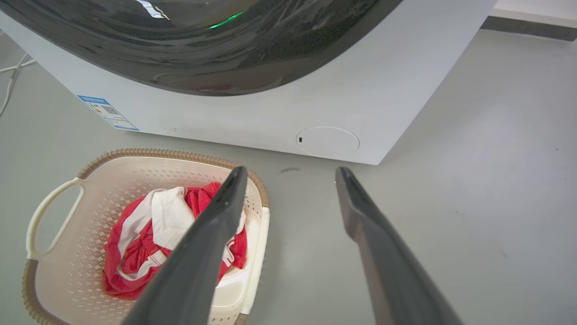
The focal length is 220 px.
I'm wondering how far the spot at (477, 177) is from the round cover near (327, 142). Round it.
Somewhere around 33 centimetres.
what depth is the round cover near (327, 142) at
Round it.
Approximately 40 centimetres.
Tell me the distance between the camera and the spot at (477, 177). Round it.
45 centimetres from the camera.
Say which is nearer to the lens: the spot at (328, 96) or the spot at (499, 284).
The closer one is the spot at (328, 96).
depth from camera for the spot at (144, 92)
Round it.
38 centimetres from the camera.
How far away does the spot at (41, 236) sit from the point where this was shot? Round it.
I'd estimate 44 centimetres.
